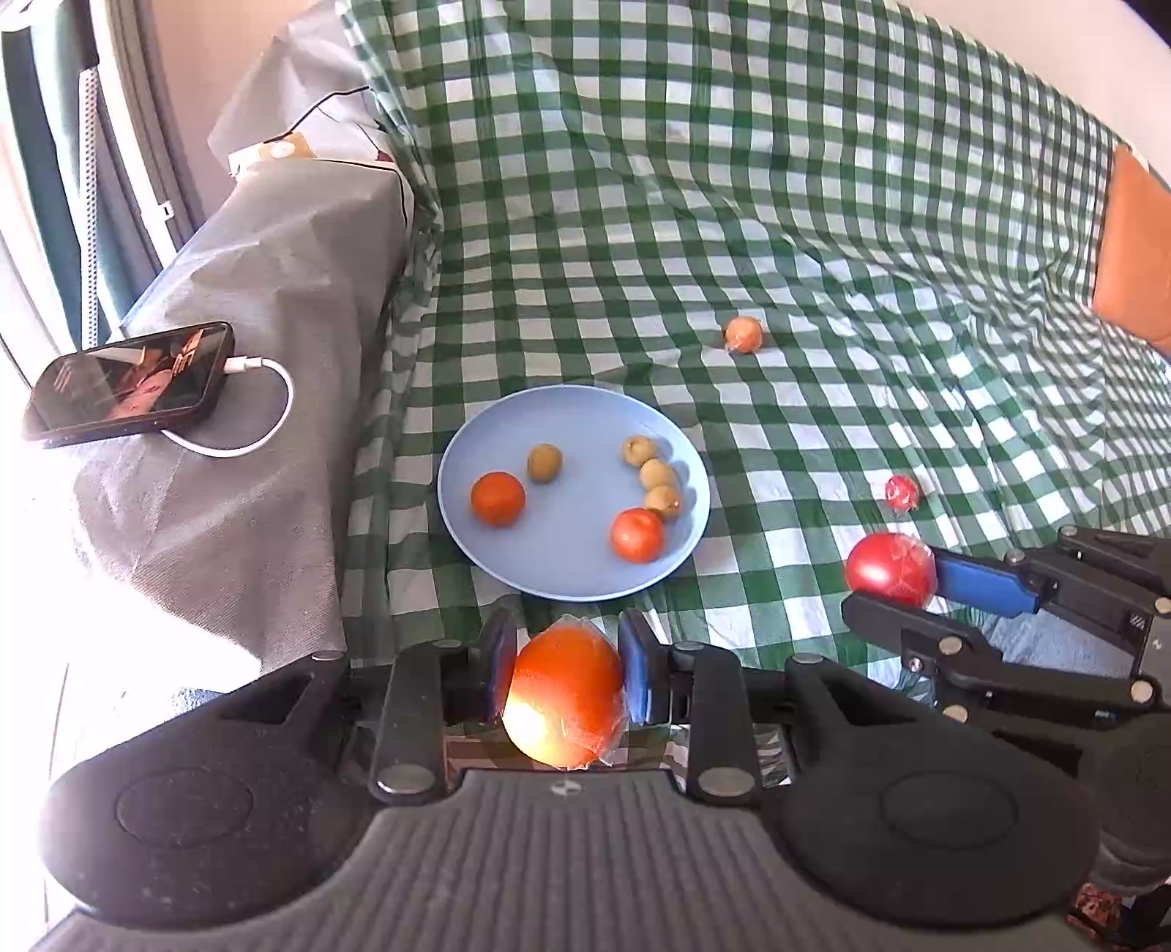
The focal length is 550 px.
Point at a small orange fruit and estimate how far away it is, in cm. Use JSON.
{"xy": [498, 493], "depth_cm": 37.3}
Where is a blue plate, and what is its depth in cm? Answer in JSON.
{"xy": [555, 553], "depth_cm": 37.5}
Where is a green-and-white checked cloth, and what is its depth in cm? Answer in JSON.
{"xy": [628, 176], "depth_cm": 61.5}
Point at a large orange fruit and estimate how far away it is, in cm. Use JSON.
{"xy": [563, 709], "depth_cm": 11.6}
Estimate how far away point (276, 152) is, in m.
0.496
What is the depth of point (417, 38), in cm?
49.4
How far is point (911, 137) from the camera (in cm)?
59.2
